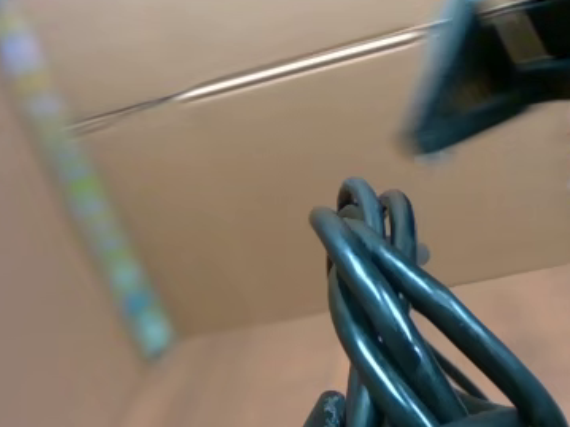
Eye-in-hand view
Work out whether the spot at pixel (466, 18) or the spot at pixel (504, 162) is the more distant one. spot at pixel (504, 162)
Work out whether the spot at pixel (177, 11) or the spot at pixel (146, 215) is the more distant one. spot at pixel (146, 215)
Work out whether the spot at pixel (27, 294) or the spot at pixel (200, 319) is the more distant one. spot at pixel (200, 319)
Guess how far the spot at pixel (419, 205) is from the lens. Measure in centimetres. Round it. 84
